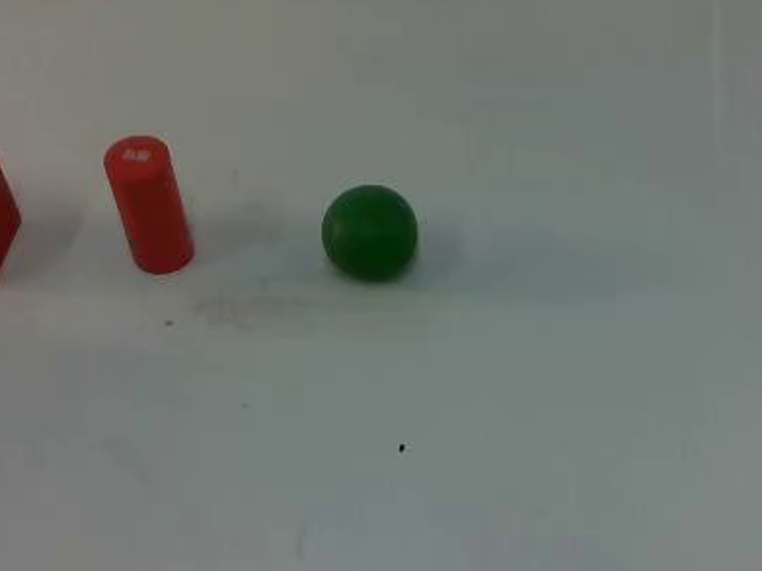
> From the green ball at <371, 223>, how far is the red cylinder at <137, 166>? (Unit: cm) Tell me briefly.
approx 10.4 cm
> The length of the red cylinder at <137, 166> is what? (Unit: cm) Tell me briefly.
About 6.4 cm, I think.
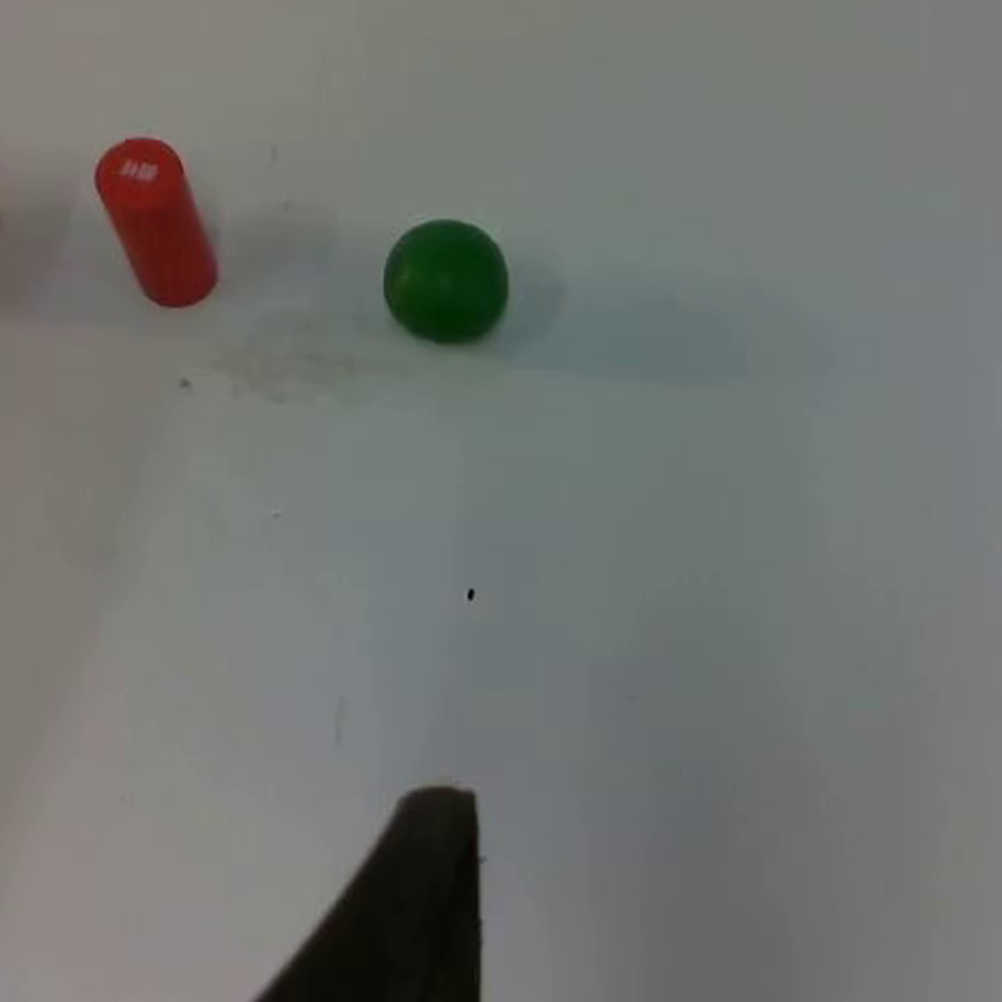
> From the red cylinder at <138, 177>, how far is the green ball at <444, 270>? (Unit: cm) Tell me briefly.
approx 10.3 cm
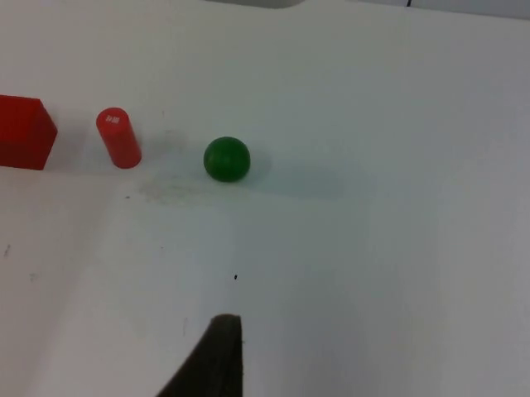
> From the red cylinder at <113, 121>, how far is the green ball at <227, 156>? (Unit: cm) Tell me briefly.
approx 10.4 cm
